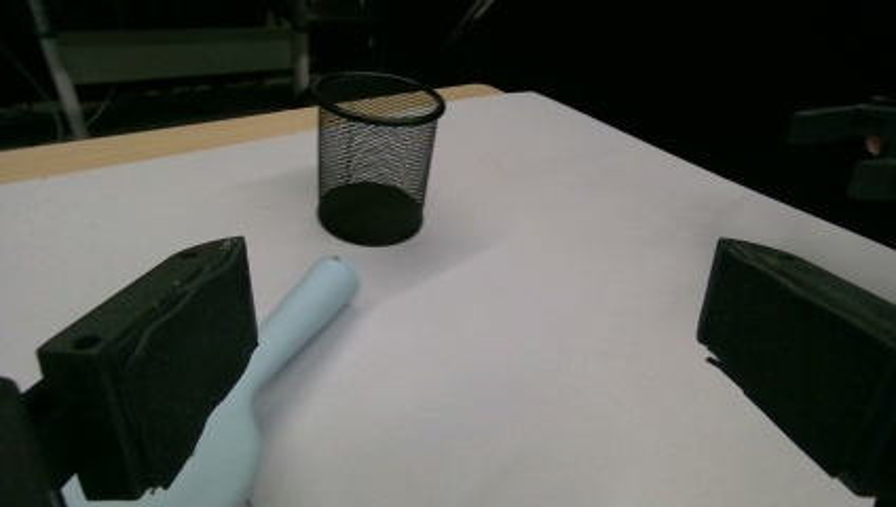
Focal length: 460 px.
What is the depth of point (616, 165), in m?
0.53
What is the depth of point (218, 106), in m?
1.89
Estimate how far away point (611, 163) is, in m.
0.53
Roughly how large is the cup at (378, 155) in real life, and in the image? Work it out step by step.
True size ~ 12.9 cm
Edge pixels: (378, 72), (378, 246)
Apparent size = 246 - 72 = 174 px
